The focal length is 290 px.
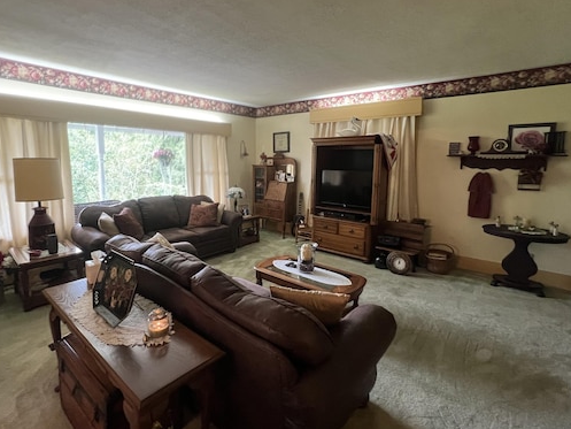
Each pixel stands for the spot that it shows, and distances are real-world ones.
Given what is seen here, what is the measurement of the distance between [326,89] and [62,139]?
3598 mm

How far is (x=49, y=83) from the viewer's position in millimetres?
3180

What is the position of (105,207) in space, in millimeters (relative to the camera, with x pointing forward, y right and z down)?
(3631, -2352, -100)

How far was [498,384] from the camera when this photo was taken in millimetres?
2040

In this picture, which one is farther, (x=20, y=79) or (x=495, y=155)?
(x=495, y=155)

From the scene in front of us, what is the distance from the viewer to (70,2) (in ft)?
5.82

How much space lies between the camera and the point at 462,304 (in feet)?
10.2

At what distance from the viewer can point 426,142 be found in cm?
412

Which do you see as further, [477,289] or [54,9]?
[477,289]

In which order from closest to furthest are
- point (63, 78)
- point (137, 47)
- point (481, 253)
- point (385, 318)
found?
1. point (385, 318)
2. point (137, 47)
3. point (63, 78)
4. point (481, 253)

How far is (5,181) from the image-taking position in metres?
3.01

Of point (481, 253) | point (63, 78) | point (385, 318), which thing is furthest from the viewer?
point (481, 253)

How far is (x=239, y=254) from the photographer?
442 cm

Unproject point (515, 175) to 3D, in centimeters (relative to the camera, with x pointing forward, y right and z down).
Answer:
(365, 277, -49)

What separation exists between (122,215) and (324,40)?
9.75 ft

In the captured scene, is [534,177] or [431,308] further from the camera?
[534,177]

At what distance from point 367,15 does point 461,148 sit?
8.41ft

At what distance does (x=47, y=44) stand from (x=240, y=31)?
6.05ft

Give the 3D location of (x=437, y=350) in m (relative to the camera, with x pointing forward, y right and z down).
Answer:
(2.36, 1.15, 1.02)

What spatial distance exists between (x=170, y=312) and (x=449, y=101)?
13.6 ft

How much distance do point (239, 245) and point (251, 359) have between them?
11.8ft

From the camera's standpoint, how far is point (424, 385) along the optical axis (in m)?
2.00

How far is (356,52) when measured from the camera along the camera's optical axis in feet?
9.03
